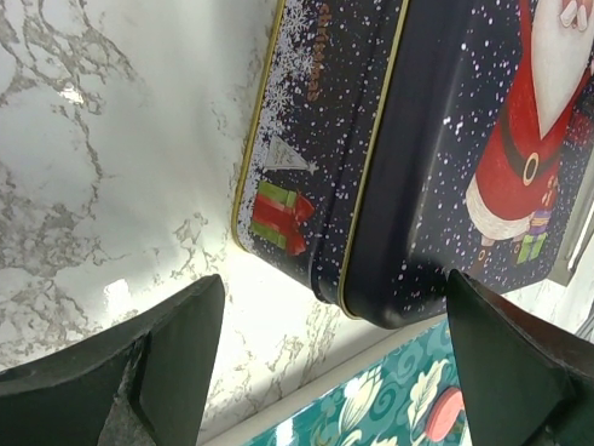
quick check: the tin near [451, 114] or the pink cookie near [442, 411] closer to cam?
tin
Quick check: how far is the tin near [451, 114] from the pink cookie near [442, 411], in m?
0.301
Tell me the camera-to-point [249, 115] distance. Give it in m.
0.163
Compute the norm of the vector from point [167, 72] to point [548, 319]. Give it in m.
0.537
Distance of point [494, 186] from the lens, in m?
0.151
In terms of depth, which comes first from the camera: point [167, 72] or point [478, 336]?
point [478, 336]
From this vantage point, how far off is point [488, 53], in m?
0.123
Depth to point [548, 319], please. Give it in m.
0.532
